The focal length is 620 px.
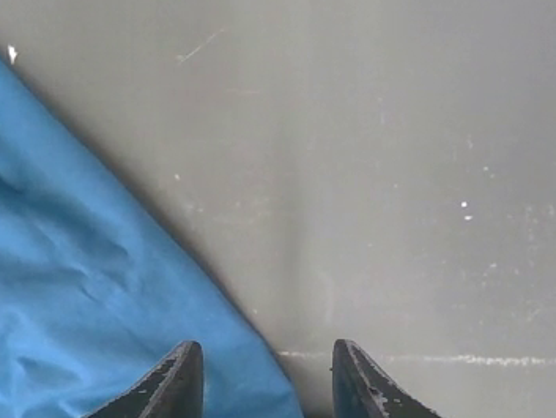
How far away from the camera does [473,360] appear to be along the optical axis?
23.7cm

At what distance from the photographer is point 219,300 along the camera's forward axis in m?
0.238

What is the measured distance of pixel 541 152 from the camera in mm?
225

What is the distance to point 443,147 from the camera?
0.229m

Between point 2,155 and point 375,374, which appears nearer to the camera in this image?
point 375,374

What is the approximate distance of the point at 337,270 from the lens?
0.238m

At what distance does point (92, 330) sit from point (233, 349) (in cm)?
5.6

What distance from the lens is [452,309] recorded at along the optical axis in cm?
23.5

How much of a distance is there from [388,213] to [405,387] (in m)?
0.070

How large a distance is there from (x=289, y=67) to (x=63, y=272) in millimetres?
115

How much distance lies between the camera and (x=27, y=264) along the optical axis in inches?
9.39

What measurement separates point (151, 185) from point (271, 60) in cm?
6.5

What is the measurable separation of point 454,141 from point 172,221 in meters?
0.111

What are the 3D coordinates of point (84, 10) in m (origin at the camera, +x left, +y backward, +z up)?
(0.072, -0.237, 0.073)

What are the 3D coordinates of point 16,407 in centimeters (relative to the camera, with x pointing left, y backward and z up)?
(10.8, -24.7, -8.2)

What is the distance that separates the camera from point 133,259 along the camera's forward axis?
0.235 m

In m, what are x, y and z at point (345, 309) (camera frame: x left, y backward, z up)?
(-0.027, -0.240, -0.040)

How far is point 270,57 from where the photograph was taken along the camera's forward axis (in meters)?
0.232

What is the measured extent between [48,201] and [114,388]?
7.8 centimetres

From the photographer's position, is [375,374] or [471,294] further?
[471,294]
